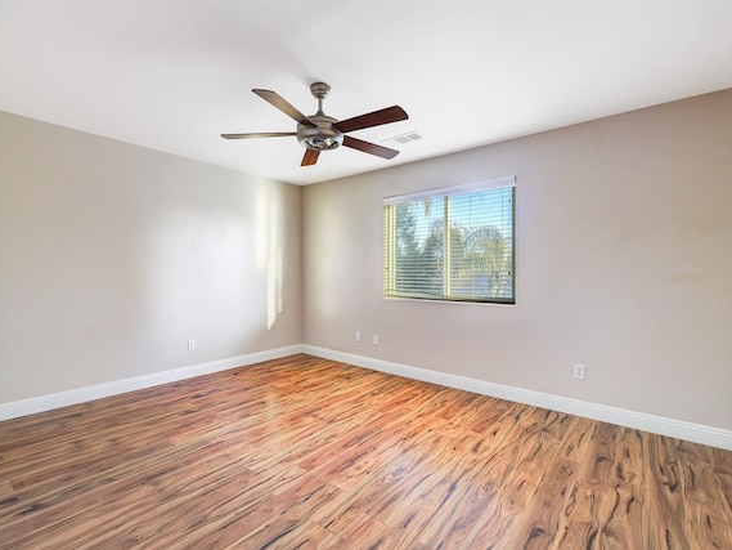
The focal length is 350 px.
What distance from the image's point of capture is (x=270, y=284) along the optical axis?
4956mm

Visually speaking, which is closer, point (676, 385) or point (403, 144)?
point (676, 385)

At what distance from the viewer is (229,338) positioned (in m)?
4.46

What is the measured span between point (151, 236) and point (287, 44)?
270 centimetres

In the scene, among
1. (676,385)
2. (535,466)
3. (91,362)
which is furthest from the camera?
(91,362)

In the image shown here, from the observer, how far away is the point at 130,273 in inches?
142

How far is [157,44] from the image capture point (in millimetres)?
2014

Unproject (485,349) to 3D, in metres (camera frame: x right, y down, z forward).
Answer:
(1.22, 0.76, 3.58)

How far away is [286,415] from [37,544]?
5.44 feet

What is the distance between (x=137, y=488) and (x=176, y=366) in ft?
7.02

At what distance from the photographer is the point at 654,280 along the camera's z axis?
2738 millimetres

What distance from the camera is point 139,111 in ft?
9.37

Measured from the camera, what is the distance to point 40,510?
5.98 ft

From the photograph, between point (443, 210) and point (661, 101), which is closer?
point (661, 101)

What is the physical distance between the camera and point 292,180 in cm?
501

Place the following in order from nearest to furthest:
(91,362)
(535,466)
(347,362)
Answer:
(535,466) → (91,362) → (347,362)

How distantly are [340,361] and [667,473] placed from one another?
3443 mm

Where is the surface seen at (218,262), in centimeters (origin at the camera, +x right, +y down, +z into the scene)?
(-184, -16, 435)

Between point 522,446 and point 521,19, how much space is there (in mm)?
2653

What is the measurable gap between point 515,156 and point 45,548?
4.15m

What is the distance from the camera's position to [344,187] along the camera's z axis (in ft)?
15.8

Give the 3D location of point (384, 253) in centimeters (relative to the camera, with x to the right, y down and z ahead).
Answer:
(23, -28, 446)

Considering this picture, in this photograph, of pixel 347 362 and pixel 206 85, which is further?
pixel 347 362
